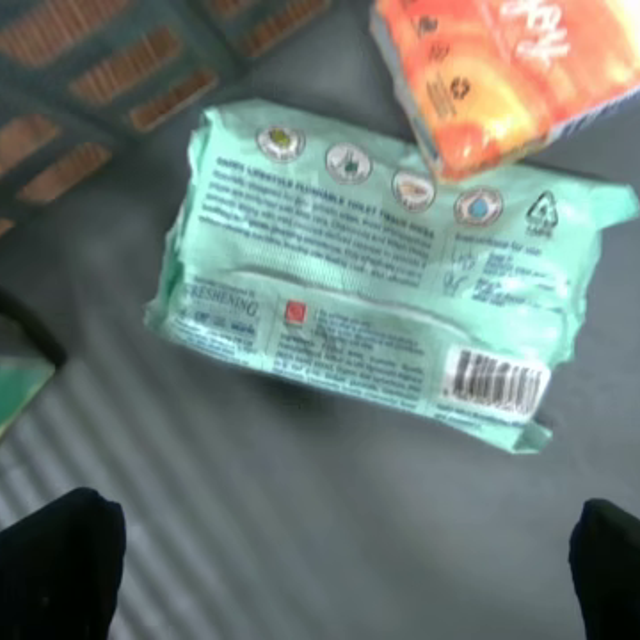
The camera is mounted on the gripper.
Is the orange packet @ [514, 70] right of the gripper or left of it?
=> Right, I think.
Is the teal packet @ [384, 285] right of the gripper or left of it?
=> Right, I think.
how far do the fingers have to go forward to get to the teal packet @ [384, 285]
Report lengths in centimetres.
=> Around 7 centimetres forward.
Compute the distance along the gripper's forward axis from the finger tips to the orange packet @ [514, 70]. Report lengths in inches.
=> Around 3 inches forward.
